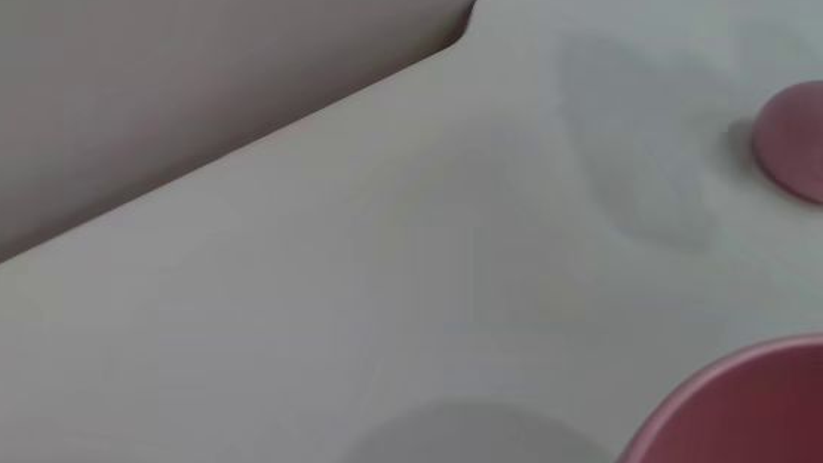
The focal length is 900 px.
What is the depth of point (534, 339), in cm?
37.6
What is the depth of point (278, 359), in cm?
34.6
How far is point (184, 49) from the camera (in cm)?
37.3
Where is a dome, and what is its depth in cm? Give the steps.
Location: (794, 138)
Edge pixels: (786, 89), (786, 190)
Size in the image = 190 − 89 = 101 px
Actual size ≈ 5.1 cm
Distance = focal length × actual size ÷ size in the image = 900 × 5.1 ÷ 101 = 45.4 cm
